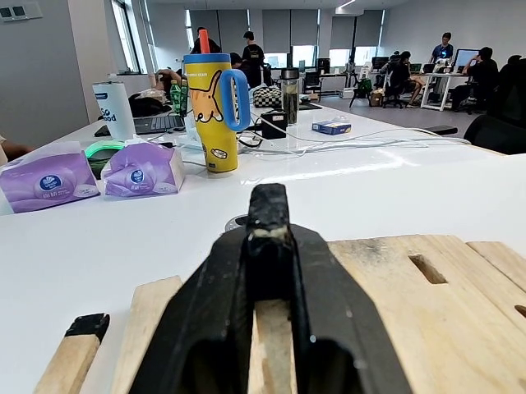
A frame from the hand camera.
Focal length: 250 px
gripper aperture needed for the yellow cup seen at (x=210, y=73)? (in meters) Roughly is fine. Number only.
0.09
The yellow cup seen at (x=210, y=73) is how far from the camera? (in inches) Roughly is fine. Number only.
15
